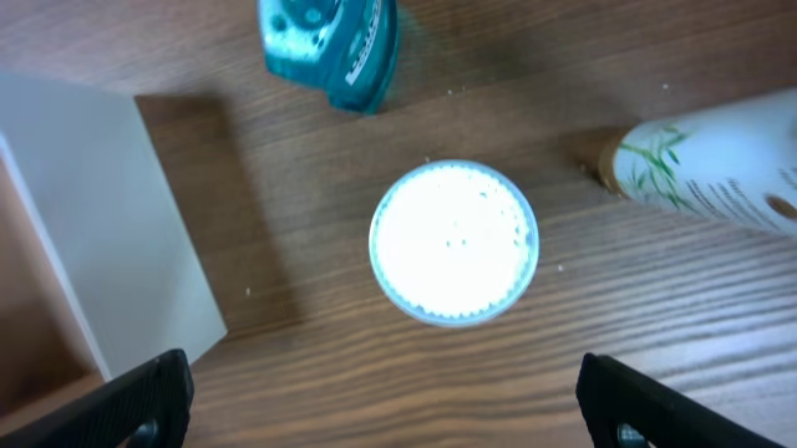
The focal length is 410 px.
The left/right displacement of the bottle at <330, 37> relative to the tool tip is 2 centimetres left.
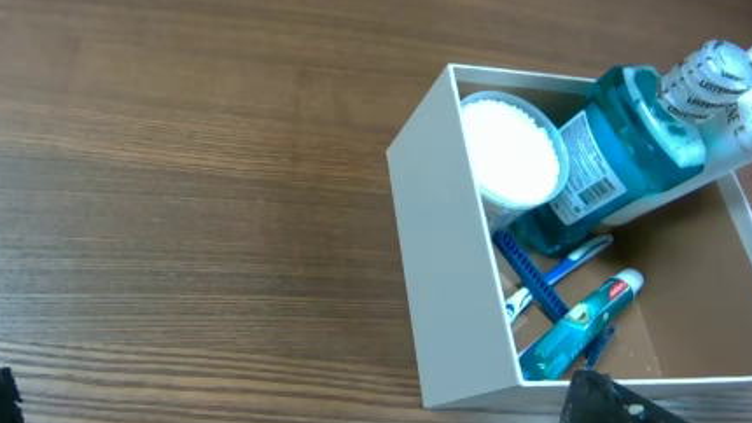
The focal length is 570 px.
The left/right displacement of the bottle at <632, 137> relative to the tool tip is 19 centimetres right.
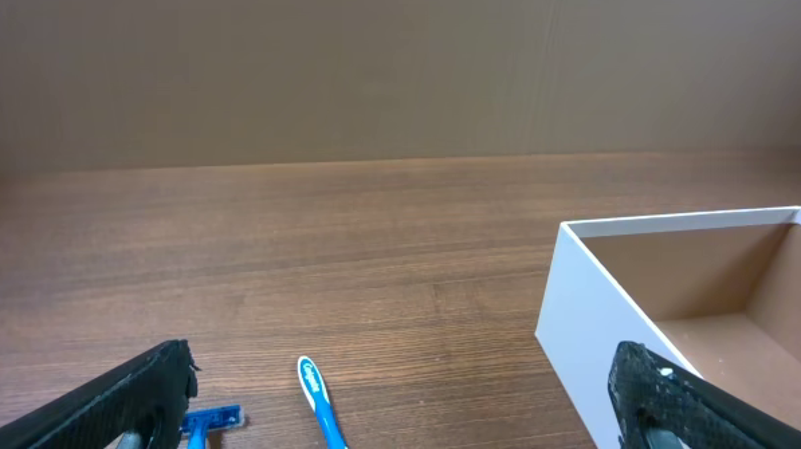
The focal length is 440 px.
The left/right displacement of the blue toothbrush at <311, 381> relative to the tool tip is 6 centimetres left.
